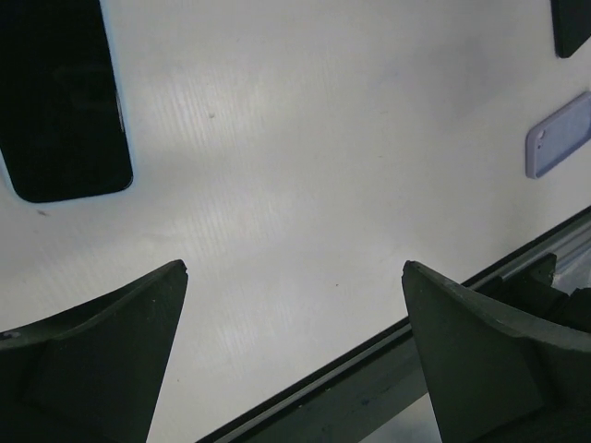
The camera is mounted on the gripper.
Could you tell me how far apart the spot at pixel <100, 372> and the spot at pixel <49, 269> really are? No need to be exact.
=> Looks like 0.21 m.
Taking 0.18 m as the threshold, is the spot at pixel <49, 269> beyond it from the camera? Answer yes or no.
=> yes
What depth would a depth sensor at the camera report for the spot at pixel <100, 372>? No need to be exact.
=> I'd estimate 0.09 m.
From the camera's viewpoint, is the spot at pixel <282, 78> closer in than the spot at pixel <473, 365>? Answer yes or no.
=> no
